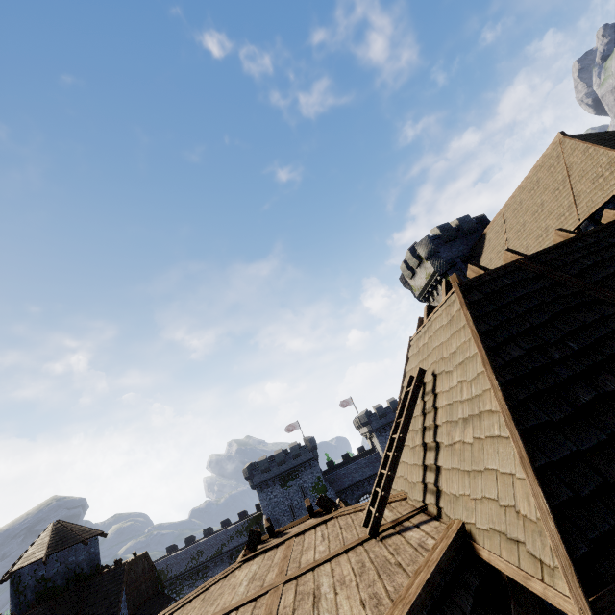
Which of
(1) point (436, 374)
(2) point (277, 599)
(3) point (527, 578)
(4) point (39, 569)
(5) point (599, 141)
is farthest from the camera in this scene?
(4) point (39, 569)

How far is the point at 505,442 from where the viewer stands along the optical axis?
339 centimetres

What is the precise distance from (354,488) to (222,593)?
49331mm

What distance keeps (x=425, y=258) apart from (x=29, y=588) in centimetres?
3982

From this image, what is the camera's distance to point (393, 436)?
612 centimetres

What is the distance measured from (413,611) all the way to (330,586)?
1812 millimetres

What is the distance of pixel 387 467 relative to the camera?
5441 millimetres

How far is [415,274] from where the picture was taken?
31969mm

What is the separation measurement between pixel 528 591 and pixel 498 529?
63 centimetres

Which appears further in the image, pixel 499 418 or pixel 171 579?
pixel 171 579

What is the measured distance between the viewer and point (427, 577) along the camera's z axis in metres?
3.13

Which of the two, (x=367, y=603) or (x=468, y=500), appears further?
(x=468, y=500)

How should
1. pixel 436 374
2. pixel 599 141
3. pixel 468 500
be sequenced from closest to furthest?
pixel 468 500 → pixel 436 374 → pixel 599 141

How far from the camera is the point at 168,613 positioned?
6074mm

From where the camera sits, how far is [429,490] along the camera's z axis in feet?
17.6

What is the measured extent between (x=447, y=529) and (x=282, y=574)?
3.11 metres

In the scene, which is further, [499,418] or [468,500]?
[468,500]

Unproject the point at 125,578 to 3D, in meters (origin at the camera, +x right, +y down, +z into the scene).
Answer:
(-13.36, 19.92, 22.56)

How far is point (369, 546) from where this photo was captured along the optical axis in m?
4.89

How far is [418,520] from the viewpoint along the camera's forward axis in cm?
502

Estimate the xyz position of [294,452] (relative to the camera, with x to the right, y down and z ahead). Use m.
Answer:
(-1.99, 22.18, 47.16)

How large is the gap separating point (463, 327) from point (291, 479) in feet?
161

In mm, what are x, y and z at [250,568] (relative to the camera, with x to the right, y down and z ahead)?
(-1256, 5730, 6754)
